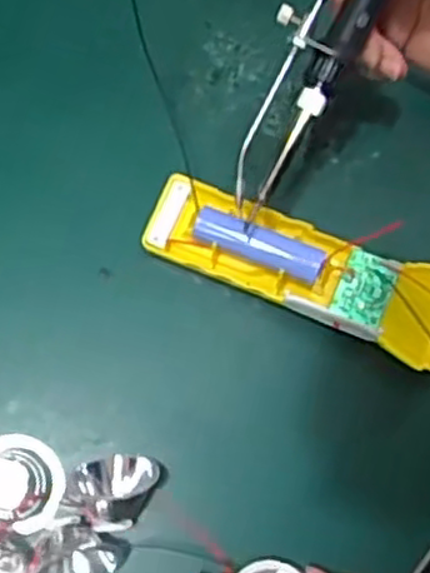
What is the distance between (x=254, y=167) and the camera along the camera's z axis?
1.479 ft

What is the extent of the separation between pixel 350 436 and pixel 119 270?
0.147 m

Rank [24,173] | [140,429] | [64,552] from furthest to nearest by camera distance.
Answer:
[24,173]
[140,429]
[64,552]

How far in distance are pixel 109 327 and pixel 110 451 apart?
0.064 meters

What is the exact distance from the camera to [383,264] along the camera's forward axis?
0.397 m

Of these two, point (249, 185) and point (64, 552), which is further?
point (249, 185)

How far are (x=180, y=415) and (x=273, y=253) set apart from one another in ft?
0.312

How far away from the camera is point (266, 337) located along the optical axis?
41.3cm

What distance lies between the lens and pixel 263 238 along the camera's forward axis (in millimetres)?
398

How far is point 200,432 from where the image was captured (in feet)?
1.332

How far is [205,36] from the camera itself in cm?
45.2

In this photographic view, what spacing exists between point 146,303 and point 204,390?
0.180ft

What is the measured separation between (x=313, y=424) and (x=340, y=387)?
0.024 m

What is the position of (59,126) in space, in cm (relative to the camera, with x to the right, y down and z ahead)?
(-8.7, -8.8, 45.0)

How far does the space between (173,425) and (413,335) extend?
128 millimetres

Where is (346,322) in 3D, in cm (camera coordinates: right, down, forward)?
(6.4, 1.8, 39.4)

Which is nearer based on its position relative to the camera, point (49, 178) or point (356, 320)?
point (356, 320)

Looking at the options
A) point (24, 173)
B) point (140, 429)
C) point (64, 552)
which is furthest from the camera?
point (24, 173)

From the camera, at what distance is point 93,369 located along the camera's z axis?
1.342 ft

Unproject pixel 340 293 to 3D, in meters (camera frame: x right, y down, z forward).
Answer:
(0.061, 0.004, 0.394)

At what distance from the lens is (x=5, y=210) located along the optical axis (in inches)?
17.18

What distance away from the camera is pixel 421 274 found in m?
0.399

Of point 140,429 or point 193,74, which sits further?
point 193,74
